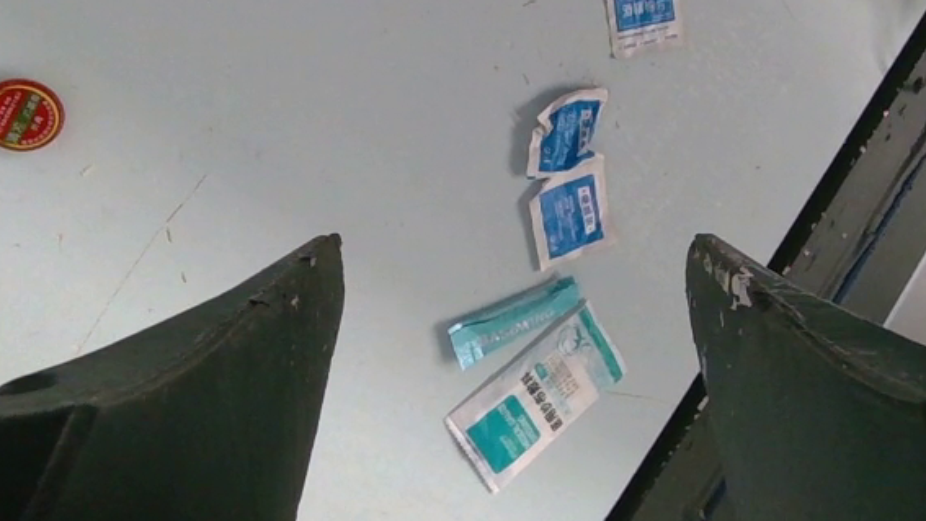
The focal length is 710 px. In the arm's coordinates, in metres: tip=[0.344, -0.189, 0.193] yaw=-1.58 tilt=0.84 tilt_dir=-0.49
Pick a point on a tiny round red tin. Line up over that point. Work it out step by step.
Tiny round red tin: pixel (22, 106)
Spot straight below the gripper: (326, 150)
Offset right in the image ≈ -0.109 m
Offset up in the image ≈ 0.024 m
Image right, in the arm's axes = (cos(yaw), sin(yaw)) = (cos(-1.58), sin(-1.58)) = (-0.009, -1.000)
Image up, in the arm's axes = (-sin(yaw), cos(yaw)) = (1.000, -0.009)
Move = offset right * image right + offset up * image up = -0.109 * (-0.009, -1.000) + 0.024 * (1.000, -0.009) = (0.025, 0.109) m
Target = tip + move = (0.344, -0.189) + (0.025, 0.109) = (0.369, -0.080) m
Length of the move = sqrt(0.025^2 + 0.109^2) = 0.112 m
Lined up to begin with (within 0.02 m)? 0.112 >= 0.02, so no
